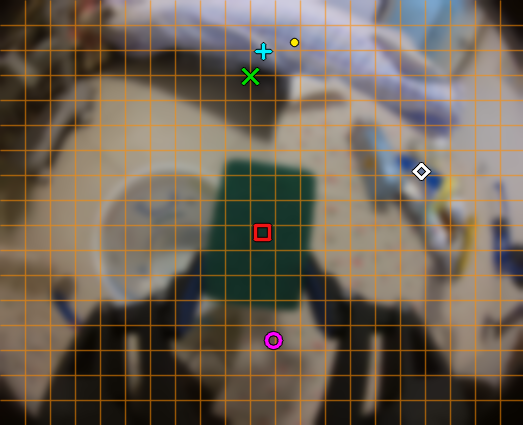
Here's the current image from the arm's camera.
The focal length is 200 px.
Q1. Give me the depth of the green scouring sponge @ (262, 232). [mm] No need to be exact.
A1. 105 millimetres.

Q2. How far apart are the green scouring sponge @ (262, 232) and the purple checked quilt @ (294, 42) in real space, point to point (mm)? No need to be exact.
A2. 534 millimetres.

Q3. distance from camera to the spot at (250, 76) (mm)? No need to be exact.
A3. 800 millimetres.

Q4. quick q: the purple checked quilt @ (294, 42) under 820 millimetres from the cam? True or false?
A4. True.

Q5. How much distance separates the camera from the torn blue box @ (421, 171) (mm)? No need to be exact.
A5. 218 millimetres.

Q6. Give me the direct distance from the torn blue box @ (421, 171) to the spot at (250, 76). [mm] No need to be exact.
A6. 846 millimetres.

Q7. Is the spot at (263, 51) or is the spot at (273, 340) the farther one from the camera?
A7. The spot at (263, 51).

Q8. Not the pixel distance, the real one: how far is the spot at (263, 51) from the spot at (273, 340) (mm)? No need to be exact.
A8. 617 millimetres.

